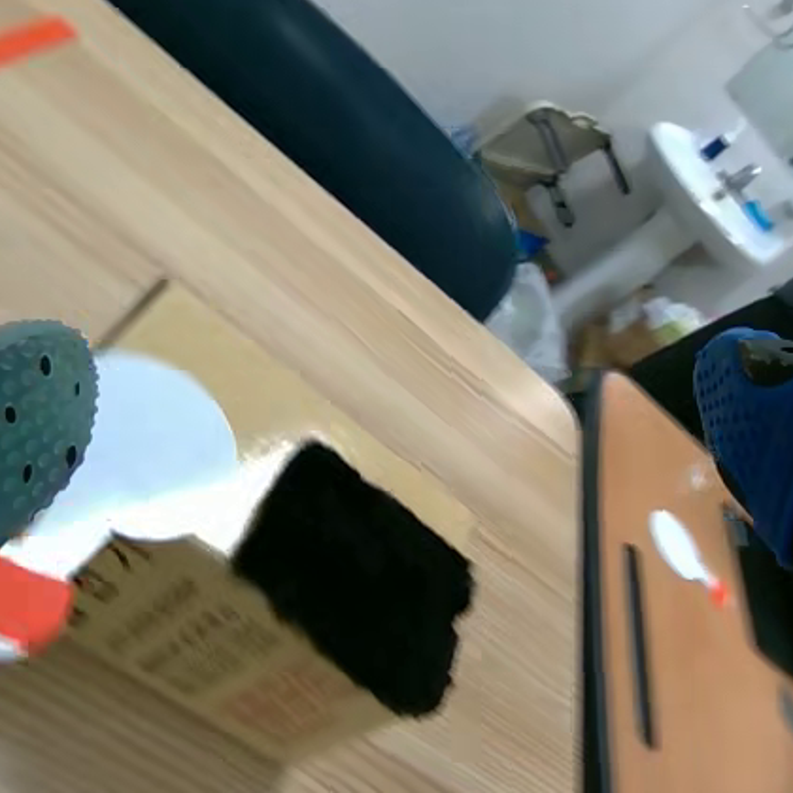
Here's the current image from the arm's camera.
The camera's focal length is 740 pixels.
is the black fur cloth @ (x=352, y=571) thinner than 16 cm across
A) Yes B) No
Answer:
A
Along the viewing direction, how far away is the black fur cloth @ (x=352, y=571)?
A) 61.9 cm B) 27.0 cm C) 40.9 cm
Answer:
B
Along the viewing direction, how far away is the cardboard box @ (x=163, y=612)?
A) 6.2 cm B) 16.4 cm C) 10.1 cm D) 26.8 cm
Answer:
D
